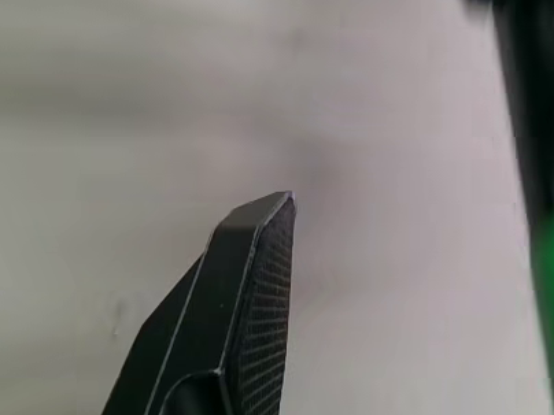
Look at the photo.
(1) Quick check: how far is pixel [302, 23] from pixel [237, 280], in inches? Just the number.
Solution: 6.2
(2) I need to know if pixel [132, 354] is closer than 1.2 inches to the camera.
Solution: no
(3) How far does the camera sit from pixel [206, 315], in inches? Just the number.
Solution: 2.7
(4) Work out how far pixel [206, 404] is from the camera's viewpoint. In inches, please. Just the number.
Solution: 2.5
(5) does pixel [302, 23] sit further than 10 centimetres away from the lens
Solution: yes
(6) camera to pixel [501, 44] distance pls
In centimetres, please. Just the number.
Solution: 8.8
